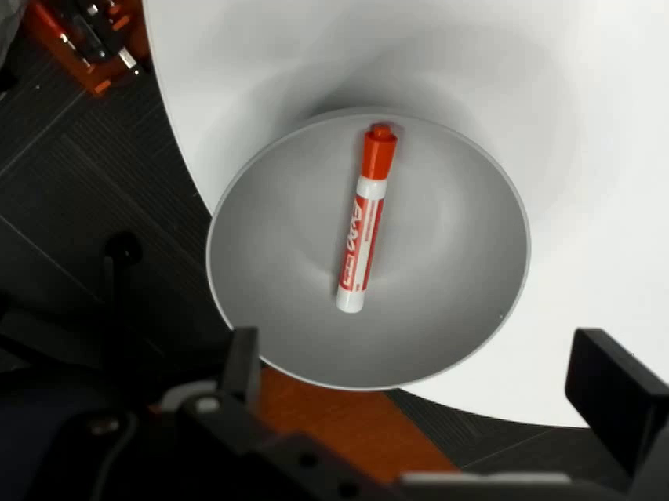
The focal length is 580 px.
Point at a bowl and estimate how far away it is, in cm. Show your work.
Pixel: (425, 267)
Edges: (339, 388), (397, 115)
Span in pixels = sqrt((397 - 339)^2 + (388 - 115)^2) = 279 px
Real span ≈ 16.9 cm
Distance from the camera = focal length * real span / span in pixels = 580 * 16.9 / 279 = 35.1 cm
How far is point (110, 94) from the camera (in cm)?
105.4
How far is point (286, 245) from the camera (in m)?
0.365
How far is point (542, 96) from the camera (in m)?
0.318
